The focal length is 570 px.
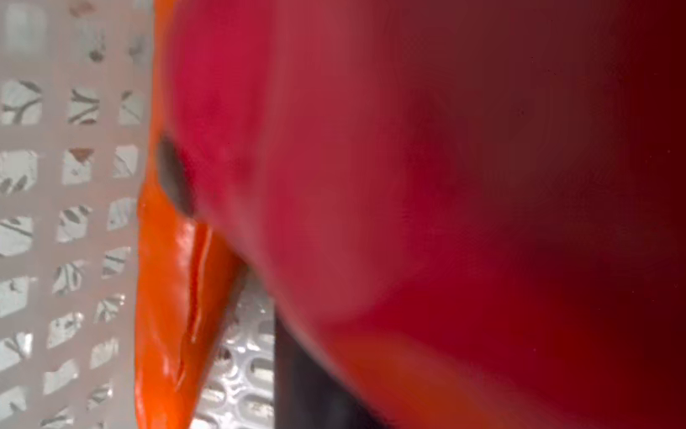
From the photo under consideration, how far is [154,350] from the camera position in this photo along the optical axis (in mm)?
138

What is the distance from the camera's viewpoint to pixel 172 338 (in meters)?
0.136

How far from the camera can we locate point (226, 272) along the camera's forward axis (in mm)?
134

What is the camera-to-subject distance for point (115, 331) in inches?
5.73

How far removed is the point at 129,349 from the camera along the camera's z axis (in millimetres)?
146

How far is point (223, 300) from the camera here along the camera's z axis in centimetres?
13.7

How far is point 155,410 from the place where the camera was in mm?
141
